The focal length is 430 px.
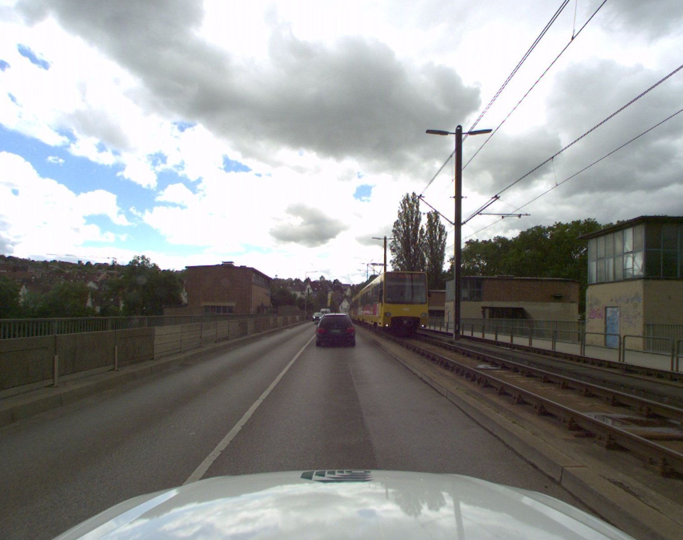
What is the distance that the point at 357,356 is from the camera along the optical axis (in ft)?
48.1

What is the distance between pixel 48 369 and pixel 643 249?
20568mm

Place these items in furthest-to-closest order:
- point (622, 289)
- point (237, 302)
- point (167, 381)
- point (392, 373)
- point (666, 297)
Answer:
point (237, 302), point (622, 289), point (666, 297), point (392, 373), point (167, 381)

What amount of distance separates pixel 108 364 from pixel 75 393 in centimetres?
208

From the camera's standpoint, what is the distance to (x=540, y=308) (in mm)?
44794

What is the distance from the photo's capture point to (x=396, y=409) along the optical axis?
259 inches

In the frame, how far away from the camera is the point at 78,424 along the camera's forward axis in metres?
5.87

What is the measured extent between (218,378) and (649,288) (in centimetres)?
1713

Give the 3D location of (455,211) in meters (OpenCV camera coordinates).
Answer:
(5.02, -2.50, 19.63)

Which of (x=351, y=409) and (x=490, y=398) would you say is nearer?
(x=351, y=409)

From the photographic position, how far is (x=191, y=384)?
360 inches

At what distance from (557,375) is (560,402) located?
1.99 metres

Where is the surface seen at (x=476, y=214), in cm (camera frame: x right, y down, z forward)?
(598, -239, 1969)

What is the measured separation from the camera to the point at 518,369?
10.4 meters

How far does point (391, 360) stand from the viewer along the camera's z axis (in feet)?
43.9

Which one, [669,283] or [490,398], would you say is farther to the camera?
[669,283]

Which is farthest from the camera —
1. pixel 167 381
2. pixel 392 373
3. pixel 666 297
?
pixel 666 297

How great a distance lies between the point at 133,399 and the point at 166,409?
1.28 meters

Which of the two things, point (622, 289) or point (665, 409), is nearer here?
point (665, 409)

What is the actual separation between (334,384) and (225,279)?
66538 mm

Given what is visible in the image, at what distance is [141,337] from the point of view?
1096 cm

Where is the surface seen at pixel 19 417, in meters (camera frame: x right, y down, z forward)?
(-4.59, 2.06, 5.81)

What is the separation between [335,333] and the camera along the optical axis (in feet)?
58.9
